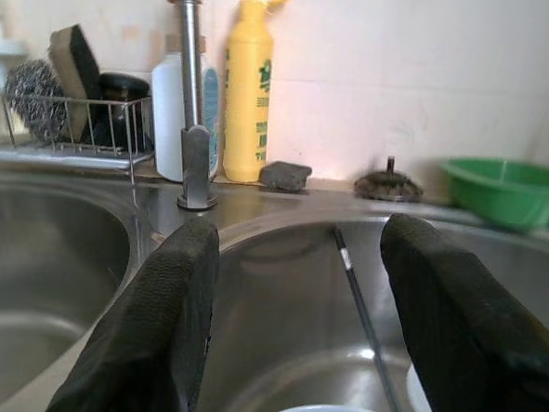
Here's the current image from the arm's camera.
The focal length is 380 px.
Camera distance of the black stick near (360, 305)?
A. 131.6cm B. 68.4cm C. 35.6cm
C
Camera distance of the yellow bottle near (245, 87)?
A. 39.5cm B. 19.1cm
A
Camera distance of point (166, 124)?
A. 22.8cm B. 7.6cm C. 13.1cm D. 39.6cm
D
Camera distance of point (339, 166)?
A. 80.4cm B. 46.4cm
B
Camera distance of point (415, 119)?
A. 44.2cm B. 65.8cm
A
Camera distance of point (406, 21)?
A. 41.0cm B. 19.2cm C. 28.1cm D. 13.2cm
A
